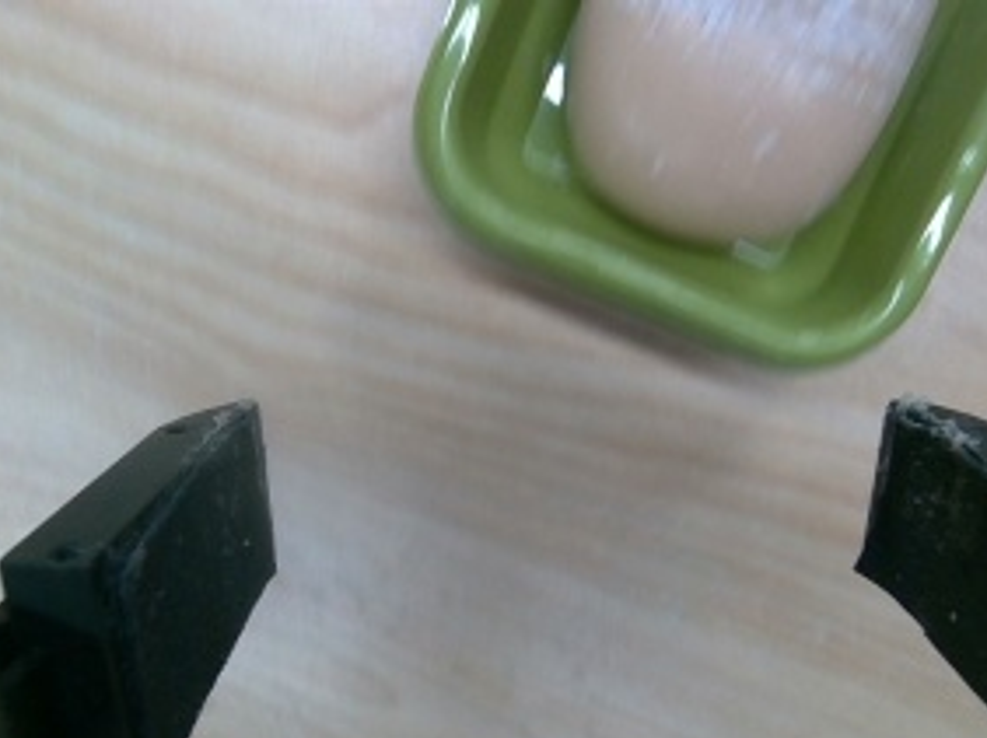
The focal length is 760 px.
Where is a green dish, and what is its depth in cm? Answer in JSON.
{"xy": [792, 302], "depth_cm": 14.8}
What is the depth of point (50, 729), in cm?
6.7
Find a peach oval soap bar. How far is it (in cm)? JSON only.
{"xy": [733, 96], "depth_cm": 12.6}
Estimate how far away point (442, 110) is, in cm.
12.8
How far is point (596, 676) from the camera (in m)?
0.19
